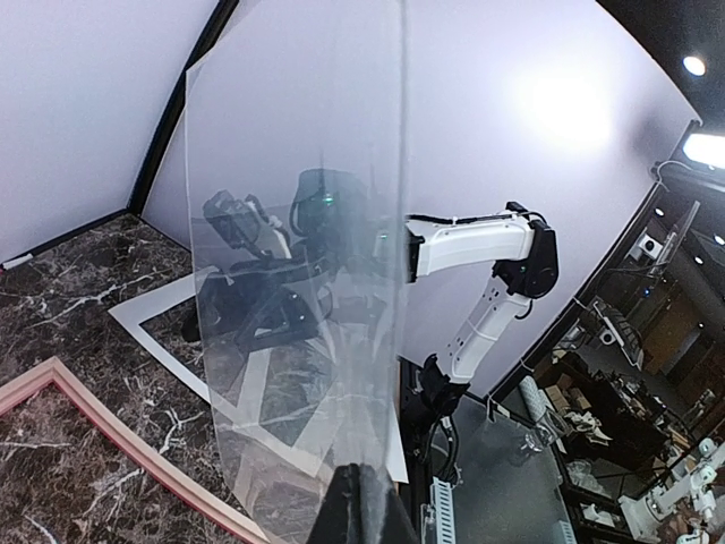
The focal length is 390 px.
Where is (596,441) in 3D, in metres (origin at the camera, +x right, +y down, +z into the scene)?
(1.983, 1.365, 2.534)

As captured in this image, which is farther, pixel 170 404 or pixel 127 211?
pixel 127 211

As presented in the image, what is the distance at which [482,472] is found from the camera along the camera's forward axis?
697 mm

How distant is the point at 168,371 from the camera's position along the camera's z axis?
0.510m

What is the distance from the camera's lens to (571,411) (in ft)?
8.602

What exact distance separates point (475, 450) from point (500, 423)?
7.39 inches

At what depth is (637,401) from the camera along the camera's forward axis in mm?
2790

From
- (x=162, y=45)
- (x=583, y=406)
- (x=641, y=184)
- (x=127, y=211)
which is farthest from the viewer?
(x=583, y=406)

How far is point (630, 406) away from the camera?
2.701 m

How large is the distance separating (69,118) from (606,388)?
377.7cm

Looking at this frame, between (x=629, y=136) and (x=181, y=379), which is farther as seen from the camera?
(x=629, y=136)

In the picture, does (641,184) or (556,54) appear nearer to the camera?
(556,54)

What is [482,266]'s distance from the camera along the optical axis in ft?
2.672

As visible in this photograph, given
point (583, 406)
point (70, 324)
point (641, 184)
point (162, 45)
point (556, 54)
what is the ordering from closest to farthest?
point (70, 324) < point (162, 45) < point (556, 54) < point (641, 184) < point (583, 406)

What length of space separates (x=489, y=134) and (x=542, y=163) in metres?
0.126

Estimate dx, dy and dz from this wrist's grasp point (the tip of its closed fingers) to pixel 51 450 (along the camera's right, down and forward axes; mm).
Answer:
(-335, 141, 216)

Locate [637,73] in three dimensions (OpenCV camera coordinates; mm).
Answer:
(614, -432, 604)

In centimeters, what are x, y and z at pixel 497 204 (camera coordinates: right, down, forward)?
(29.9, -14.2, 75.6)

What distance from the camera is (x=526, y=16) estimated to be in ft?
1.996

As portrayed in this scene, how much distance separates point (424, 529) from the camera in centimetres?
50.0

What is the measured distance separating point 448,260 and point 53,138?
61.3 cm

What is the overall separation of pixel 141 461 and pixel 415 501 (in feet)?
1.355

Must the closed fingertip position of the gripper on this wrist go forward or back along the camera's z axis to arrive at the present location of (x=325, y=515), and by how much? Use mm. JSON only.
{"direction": "back", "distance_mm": 25}

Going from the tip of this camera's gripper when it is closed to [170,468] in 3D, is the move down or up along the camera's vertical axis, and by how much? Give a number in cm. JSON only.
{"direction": "down", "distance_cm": 17.0}

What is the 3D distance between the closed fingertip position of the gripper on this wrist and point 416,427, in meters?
0.653

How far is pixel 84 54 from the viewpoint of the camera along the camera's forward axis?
0.413 m

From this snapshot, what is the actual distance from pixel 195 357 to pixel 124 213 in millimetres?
424
